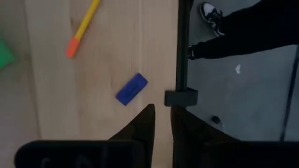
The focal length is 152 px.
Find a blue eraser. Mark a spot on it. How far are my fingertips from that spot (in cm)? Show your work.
Where the fingertips would meet: pixel (164, 111), depth ≈ 11.0 cm
Blue eraser: pixel (131, 89), depth ≈ 22.5 cm
Ahead = object depth - fingertip depth = 22.5 - 11.0 = 11.5 cm
Right of the fingertips ≈ -3.8 cm
Down from the fingertips ≈ -1.4 cm
Total distance = sqrt(ahead^2 + right^2 + down^2) = sqrt(11.5^2 + (-3.8)^2 + (-1.4)^2) = 12.2 cm
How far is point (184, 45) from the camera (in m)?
0.244
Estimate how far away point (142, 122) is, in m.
0.075
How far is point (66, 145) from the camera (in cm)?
3.4
